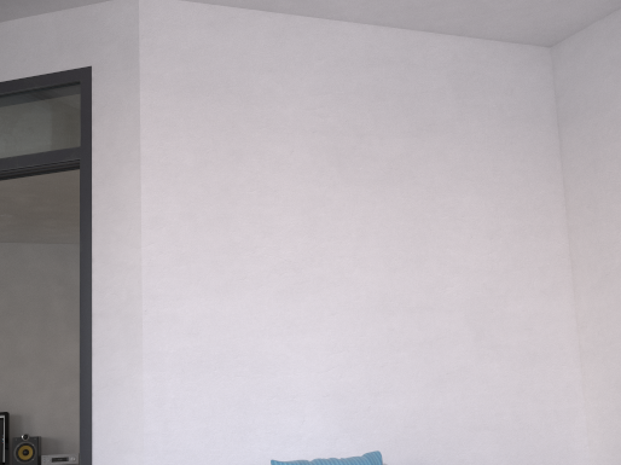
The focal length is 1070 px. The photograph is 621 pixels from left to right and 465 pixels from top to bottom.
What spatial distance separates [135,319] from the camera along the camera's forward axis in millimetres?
4656

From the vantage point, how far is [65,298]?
9.38 metres

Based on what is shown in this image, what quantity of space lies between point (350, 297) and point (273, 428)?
2.33 feet

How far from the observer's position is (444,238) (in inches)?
209

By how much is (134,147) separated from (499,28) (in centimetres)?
201

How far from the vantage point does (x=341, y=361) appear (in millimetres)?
4974

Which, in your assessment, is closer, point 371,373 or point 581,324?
point 371,373

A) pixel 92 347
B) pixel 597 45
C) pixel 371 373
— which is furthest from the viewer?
pixel 597 45

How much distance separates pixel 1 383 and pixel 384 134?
16.6 feet

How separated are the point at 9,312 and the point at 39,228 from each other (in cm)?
90

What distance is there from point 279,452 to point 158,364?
0.67 metres

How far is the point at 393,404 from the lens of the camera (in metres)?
5.04

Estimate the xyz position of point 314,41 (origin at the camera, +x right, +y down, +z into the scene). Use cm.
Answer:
(2, -94, 523)

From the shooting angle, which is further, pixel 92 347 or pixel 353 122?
pixel 353 122

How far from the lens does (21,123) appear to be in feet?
16.6

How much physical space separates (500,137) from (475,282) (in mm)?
801

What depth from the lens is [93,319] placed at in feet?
15.5

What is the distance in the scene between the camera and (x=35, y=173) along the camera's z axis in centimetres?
506

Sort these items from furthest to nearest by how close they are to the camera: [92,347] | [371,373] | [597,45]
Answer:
[597,45], [371,373], [92,347]

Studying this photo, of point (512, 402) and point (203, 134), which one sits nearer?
point (203, 134)

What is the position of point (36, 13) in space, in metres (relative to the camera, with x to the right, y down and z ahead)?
(-1.29, -1.03, 5.08)

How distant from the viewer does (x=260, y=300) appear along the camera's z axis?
487cm

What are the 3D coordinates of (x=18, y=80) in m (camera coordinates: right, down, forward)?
(-1.36, -0.72, 5.08)
